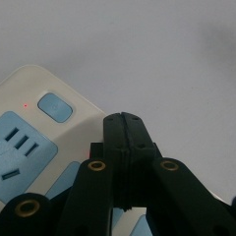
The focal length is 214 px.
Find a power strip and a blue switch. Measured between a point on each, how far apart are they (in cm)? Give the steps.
Power strip: at (11, 151), depth: about 10.1 cm
Blue switch: at (55, 106), depth: about 11.4 cm
Offset in the image plane: about 2.9 cm
Depth offset = 11.4 - 10.1 = 1.3 cm
Straight-line distance = sqrt(offset in the image plane^2 + depth offset^2) = sqrt(2.9^2 + 1.3^2) = 3.2 cm
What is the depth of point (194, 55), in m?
0.188
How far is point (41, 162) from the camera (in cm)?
10.2
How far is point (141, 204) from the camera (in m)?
0.082
